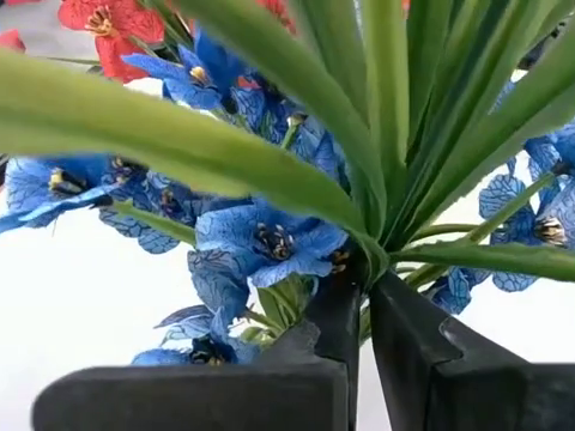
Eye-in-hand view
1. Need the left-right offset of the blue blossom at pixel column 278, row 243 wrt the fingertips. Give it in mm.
Approximately 23 mm left.
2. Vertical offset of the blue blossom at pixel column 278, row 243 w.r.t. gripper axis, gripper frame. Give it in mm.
You need 14 mm up.
